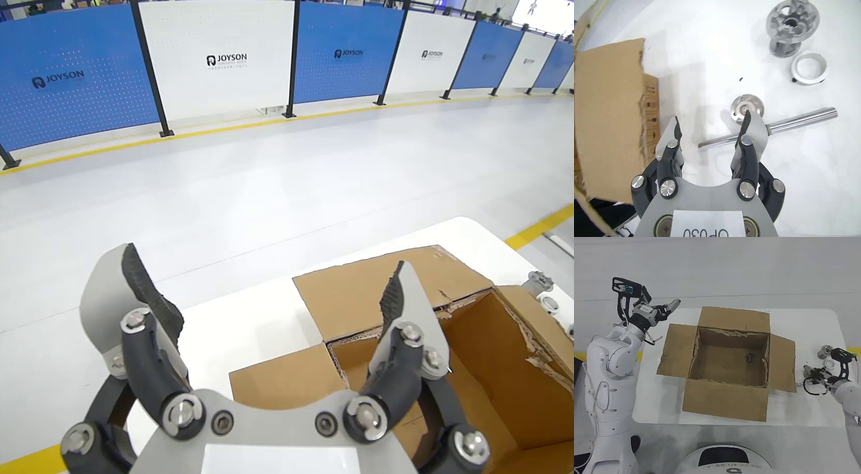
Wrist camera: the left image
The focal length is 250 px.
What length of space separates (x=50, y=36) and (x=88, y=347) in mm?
2225

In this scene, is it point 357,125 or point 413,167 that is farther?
point 357,125

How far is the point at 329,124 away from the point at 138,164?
2047 mm

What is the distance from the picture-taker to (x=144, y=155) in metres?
2.17

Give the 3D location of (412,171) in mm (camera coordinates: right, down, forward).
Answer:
(1117, -581, 2270)

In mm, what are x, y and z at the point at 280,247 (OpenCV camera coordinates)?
(-38, 66, 1503)

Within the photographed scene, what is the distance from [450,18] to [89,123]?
4261mm

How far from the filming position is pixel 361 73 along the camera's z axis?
3069mm

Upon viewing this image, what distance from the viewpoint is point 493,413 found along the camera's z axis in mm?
393

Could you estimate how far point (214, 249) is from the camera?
1453mm

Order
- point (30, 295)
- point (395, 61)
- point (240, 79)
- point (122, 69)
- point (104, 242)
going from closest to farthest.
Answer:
point (30, 295) < point (104, 242) < point (122, 69) < point (240, 79) < point (395, 61)

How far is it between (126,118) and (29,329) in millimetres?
1979

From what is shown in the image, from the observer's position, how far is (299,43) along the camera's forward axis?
254.6 cm

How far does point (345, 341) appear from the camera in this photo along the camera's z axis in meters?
0.30

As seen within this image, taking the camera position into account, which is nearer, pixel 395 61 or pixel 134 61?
pixel 134 61

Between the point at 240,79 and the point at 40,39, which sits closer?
the point at 40,39

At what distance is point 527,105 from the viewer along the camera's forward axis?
432.5 cm

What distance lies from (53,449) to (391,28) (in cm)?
430.5

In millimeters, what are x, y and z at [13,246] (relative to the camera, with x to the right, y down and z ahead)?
(-1701, 48, 1338)

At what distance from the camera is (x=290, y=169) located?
214.6 centimetres

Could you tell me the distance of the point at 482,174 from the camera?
92.78 inches

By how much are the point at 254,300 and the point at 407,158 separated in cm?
246.2

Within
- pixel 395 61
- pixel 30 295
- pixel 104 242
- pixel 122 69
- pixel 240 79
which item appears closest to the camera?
pixel 30 295
